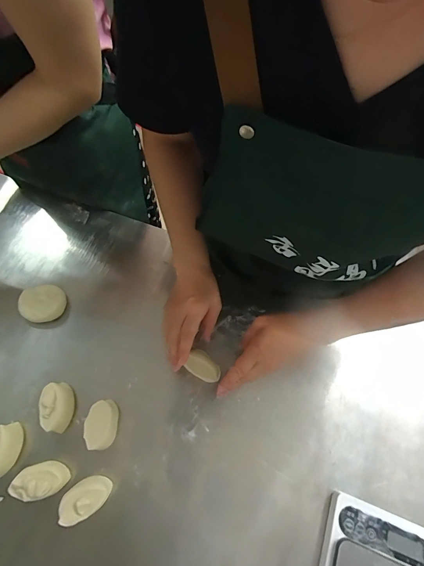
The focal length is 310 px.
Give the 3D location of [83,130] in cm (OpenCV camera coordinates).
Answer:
(-21.2, -25.2, 50.9)

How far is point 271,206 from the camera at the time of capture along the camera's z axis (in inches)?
11.47

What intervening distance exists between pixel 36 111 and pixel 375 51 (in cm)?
41.2

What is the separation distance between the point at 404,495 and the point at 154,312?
2.108 ft

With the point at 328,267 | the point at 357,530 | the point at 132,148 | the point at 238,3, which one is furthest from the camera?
the point at 132,148

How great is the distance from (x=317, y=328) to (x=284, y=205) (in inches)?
7.99

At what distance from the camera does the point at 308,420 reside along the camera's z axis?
19.02 inches

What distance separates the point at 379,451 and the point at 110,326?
602 mm

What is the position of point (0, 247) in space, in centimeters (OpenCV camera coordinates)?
(-39.8, -6.6, 58.1)

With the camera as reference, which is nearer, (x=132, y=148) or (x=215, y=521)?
(x=215, y=521)

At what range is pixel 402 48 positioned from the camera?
6.87 inches

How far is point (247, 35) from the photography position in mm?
207

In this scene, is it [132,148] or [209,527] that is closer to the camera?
[209,527]

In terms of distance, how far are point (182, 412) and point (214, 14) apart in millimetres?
464

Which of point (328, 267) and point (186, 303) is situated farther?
point (186, 303)

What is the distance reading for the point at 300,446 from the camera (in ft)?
1.529

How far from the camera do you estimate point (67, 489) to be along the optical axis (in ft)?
1.379

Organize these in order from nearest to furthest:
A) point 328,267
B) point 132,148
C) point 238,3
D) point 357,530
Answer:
point 238,3
point 328,267
point 357,530
point 132,148

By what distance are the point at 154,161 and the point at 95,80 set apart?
123mm

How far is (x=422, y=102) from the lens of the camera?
19.4 centimetres

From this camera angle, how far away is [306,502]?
432 mm

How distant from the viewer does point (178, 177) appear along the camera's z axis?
0.435 metres

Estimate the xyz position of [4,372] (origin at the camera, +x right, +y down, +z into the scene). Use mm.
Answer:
(-327, 140, 487)
